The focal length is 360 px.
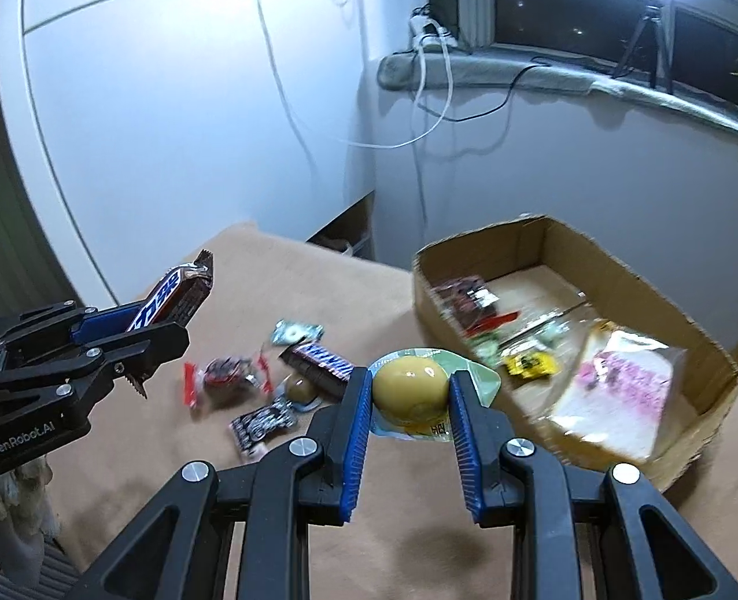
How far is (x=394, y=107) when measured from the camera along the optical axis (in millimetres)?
674

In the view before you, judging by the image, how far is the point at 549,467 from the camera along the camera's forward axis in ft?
0.22

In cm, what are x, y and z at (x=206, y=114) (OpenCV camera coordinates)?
(-23.8, -25.6, 41.8)

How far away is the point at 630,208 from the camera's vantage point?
510 mm

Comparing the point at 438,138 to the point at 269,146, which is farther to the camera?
the point at 438,138

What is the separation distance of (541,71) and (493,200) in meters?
0.29

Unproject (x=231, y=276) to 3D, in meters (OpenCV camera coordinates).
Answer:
(-0.169, -0.028, 0.413)

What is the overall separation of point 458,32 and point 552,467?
1.42 meters

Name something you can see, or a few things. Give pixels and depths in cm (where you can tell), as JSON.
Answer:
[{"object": "green wrapper", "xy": [409, 389], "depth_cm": 11.2}, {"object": "tan table", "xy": [404, 560], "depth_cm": 17.6}, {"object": "red-wrapped candy", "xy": [225, 378], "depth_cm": 26.4}, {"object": "dark bar", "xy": [318, 360], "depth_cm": 26.7}, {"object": "green packet", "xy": [296, 333]}, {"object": "cardboard box", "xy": [711, 380]}]

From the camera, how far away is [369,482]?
0.724 ft

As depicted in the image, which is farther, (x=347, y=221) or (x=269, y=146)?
(x=347, y=221)

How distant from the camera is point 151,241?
0.42 meters

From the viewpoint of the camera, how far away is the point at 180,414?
271mm

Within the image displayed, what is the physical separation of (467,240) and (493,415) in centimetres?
24.6

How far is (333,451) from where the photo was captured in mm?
81

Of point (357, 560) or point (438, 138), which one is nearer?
point (357, 560)

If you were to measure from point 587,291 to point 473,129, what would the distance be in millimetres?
447

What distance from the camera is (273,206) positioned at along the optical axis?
23.46 inches
